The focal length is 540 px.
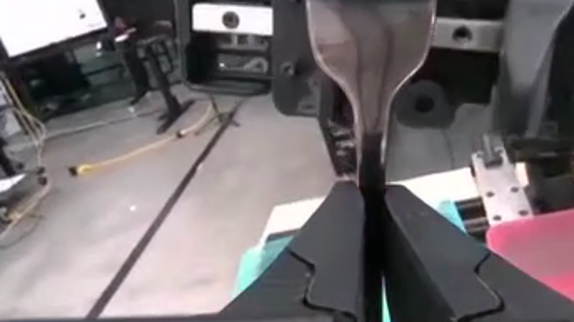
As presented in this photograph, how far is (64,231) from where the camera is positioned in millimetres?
3382

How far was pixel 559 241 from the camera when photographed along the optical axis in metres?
0.523

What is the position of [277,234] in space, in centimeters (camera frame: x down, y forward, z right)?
(10.1, 77.3, -1.1)

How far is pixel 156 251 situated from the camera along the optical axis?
2775 millimetres

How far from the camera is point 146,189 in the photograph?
139.76 inches

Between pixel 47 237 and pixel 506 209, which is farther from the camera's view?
pixel 47 237

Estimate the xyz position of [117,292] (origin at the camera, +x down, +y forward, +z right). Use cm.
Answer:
(58.9, 254.6, -75.7)

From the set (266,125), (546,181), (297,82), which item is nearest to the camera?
(297,82)

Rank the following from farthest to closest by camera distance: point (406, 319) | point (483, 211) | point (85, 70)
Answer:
point (85, 70), point (483, 211), point (406, 319)

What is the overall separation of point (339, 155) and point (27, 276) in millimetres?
1759

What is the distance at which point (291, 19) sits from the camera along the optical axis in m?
0.179

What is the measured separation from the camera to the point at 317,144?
3362 mm

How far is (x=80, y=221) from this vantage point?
343.2 cm

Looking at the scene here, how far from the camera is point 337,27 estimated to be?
9.8cm

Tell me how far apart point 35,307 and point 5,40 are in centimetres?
328.5

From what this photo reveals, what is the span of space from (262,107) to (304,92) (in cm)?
422.4

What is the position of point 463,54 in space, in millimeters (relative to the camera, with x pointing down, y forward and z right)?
(-38, 186, 63)

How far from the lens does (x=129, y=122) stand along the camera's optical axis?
5130 millimetres

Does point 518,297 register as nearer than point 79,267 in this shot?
Yes

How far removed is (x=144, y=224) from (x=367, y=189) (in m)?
3.119

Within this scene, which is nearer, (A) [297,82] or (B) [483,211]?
(A) [297,82]

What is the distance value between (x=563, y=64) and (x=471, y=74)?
34mm

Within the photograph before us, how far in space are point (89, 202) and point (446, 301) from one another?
3813mm
